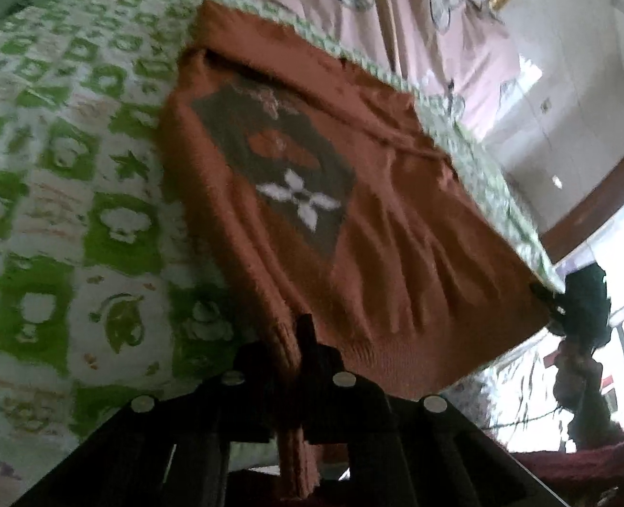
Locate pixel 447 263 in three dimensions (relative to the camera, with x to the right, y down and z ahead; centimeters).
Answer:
(14.0, 1.1, 28.4)

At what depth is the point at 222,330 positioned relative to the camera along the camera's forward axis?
0.128 meters

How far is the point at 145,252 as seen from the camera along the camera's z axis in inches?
4.84

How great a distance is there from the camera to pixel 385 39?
0.596 metres

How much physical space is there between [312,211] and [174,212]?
0.316ft

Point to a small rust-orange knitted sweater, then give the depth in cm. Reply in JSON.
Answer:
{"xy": [342, 221], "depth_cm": 22.2}

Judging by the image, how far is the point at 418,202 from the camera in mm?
349

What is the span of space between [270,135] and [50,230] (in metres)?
0.186

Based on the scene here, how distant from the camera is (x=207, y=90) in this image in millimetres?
210

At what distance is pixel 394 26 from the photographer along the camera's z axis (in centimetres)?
55.8

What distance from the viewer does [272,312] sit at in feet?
0.342

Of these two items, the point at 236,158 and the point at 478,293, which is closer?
the point at 236,158

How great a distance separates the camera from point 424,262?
248mm

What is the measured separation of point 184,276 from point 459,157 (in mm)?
691

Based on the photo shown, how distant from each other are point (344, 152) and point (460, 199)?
222 mm

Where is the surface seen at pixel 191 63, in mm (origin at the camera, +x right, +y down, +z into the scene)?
(-110, -178, 218)

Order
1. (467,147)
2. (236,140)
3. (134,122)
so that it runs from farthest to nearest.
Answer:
(467,147) → (236,140) → (134,122)

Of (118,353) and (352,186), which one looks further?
(352,186)

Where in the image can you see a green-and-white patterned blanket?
(31, 211)
